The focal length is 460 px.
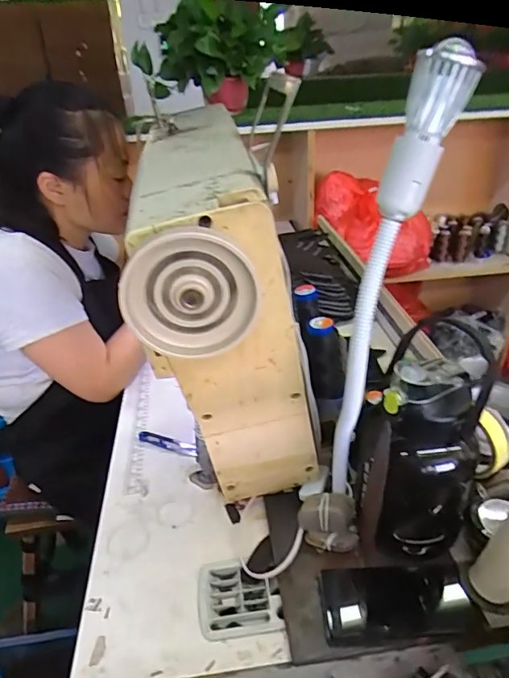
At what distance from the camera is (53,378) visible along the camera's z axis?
0.821m

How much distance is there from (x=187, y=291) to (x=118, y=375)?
0.533 m

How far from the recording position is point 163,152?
57.5 cm

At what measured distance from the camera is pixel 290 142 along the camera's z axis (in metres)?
1.602

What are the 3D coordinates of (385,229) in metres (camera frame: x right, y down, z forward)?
(0.109, -0.091, 0.386)

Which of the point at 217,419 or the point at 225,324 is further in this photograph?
the point at 217,419

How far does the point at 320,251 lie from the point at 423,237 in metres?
0.497

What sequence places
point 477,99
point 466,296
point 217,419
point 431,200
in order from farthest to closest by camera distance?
1. point 431,200
2. point 466,296
3. point 477,99
4. point 217,419

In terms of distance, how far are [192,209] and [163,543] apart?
0.417 metres

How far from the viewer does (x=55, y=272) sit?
2.457ft

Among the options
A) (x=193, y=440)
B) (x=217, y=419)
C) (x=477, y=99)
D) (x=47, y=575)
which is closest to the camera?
(x=217, y=419)

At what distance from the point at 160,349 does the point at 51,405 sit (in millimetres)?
554

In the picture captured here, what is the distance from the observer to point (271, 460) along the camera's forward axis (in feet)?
1.912

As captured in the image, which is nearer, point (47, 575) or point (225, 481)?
point (225, 481)

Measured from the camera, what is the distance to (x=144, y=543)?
583 millimetres

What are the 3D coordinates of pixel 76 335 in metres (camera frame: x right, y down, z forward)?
(-0.300, -0.006, 0.782)

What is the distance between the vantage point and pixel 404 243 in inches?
62.39

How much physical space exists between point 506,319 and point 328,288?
1.175 m

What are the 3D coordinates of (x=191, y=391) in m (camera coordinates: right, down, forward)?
(-0.067, 0.056, 0.490)

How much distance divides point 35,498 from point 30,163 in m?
0.672

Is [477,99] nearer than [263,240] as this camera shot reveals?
No

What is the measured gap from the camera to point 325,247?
131.4cm

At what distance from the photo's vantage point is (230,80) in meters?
1.468
